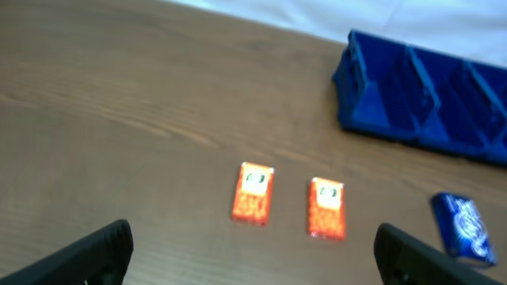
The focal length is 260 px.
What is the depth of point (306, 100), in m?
0.404
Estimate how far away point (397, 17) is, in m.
0.487
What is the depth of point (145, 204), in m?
0.254
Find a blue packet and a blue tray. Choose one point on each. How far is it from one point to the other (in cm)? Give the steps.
Blue packet: at (462, 226), depth ~ 27.5 cm
Blue tray: at (423, 97), depth ~ 33.9 cm
Gap across the image ~ 15.1 cm
Depth gap = 33.9 - 27.5 = 6.4 cm
Total distance = sqrt(gap across the image**2 + depth gap**2) = sqrt(15.1**2 + 6.4**2) = 16.4 cm
